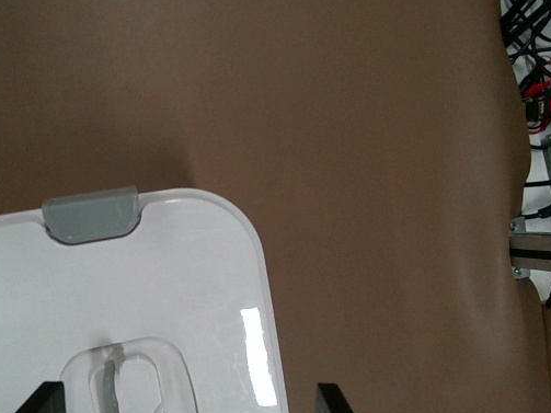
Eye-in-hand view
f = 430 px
How big is the grey clip located at [85, 218] along its longest side? Roughly is fine.
About 63 mm.
Do you know how wide the grey clip located at [85, 218] is? Roughly is fine.
My estimate is 32 mm.
Measure how far the grey clip located at [85, 218] and the lid located at [151, 322] are from each other. Roughly is fine.
Approximately 88 mm.
